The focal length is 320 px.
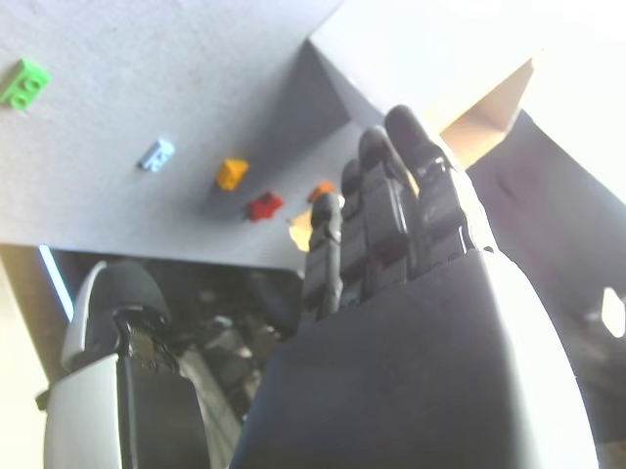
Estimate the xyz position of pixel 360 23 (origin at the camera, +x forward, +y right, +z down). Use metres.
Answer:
(0.307, 0.025, -0.216)

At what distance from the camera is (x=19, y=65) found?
206 mm

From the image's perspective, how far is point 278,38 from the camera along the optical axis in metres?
0.306

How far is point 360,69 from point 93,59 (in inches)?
8.39

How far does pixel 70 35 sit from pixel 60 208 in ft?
0.577

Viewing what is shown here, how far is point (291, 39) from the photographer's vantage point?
31.7 centimetres

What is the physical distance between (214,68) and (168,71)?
0.134 ft

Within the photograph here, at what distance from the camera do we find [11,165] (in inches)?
10.03

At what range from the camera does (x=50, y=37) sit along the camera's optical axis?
205 millimetres

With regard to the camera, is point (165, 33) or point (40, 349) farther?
point (40, 349)

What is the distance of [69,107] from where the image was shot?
248mm

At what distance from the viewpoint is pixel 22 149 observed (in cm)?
25.0

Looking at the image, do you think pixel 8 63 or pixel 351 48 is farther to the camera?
pixel 351 48

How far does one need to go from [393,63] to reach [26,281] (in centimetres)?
64.8

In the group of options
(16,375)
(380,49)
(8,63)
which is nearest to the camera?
(8,63)

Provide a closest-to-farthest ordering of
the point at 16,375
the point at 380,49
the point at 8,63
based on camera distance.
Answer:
the point at 8,63 < the point at 380,49 < the point at 16,375

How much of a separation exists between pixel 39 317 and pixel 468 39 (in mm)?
691

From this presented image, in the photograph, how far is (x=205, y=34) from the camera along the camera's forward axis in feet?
0.868

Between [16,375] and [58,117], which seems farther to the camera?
[16,375]

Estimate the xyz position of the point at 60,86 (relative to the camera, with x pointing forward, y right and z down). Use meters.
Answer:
(0.231, -0.202, -0.120)

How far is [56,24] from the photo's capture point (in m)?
0.201

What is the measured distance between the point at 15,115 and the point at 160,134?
0.358 ft

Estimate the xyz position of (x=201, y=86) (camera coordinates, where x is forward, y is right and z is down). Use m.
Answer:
(0.299, -0.125, -0.152)
